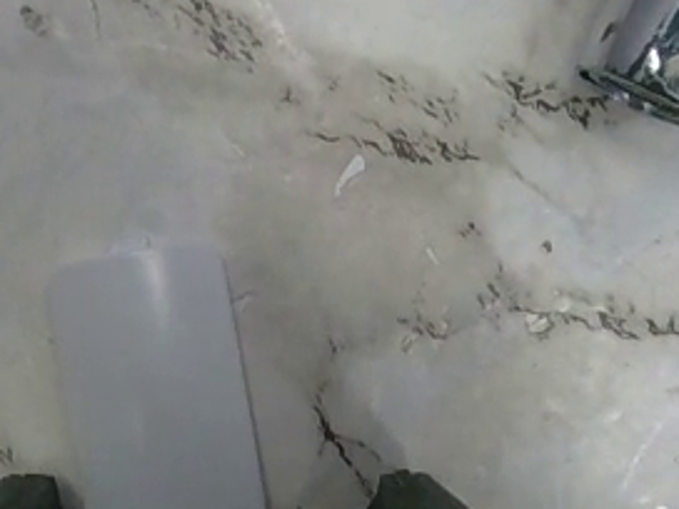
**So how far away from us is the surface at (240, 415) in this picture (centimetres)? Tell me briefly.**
Somewhere near 14.7cm.

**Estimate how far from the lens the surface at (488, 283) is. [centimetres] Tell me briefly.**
Maybe 15.0cm.

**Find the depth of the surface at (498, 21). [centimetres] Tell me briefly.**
Around 14.9cm.

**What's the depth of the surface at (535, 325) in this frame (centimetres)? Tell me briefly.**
Maybe 15.0cm.

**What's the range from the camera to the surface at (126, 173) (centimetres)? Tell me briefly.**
14.7cm, roughly.

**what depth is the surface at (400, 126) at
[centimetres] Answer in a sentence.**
I'd estimate 14.9cm.

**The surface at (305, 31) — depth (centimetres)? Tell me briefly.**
Depth: 14.8cm.

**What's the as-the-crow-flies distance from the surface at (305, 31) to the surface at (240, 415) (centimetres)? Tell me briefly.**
approx 5.8cm

